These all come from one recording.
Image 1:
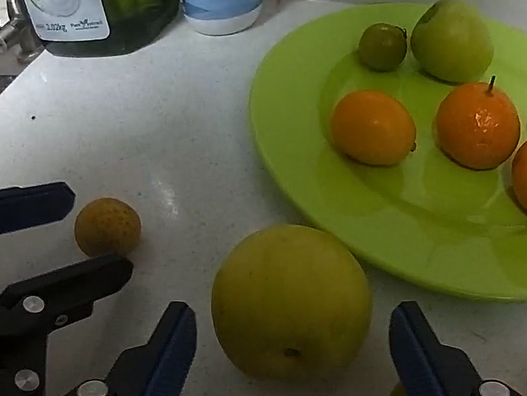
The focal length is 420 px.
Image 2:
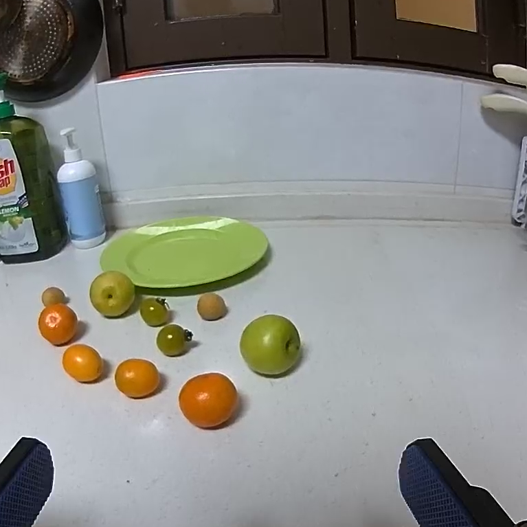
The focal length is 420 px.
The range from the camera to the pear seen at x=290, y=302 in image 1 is 11 centimetres.
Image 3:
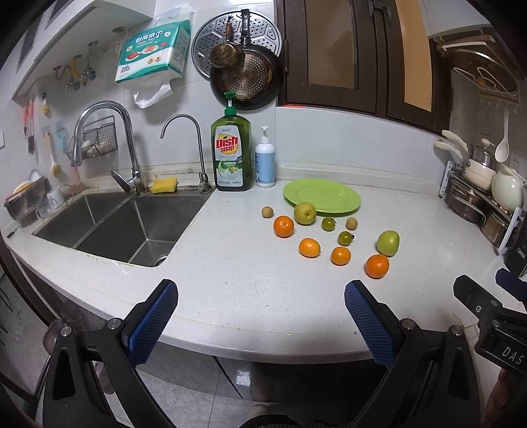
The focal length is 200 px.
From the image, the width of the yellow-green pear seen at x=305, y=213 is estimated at 5 centimetres.
